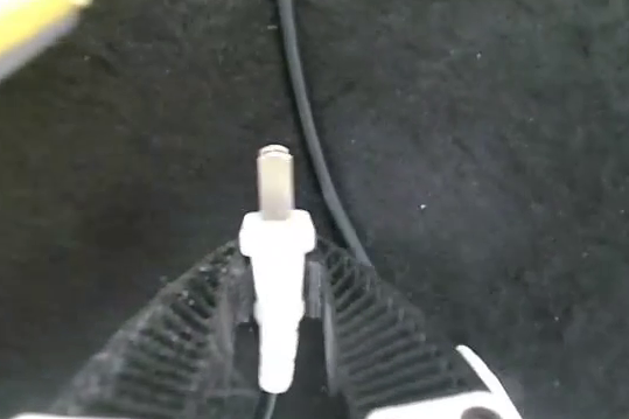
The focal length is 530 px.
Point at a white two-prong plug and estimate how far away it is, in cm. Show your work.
Pixel: (274, 298)
Edge pixels: (277, 145), (277, 393)
Span in the image = 393 - 145 = 248 px
Actual span ≈ 5.5 cm
Distance = focal length * actual span / span in the image = 530 * 5.5 / 248 = 11.8 cm
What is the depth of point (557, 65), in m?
0.122
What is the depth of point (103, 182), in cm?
11.8
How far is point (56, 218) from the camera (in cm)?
11.8
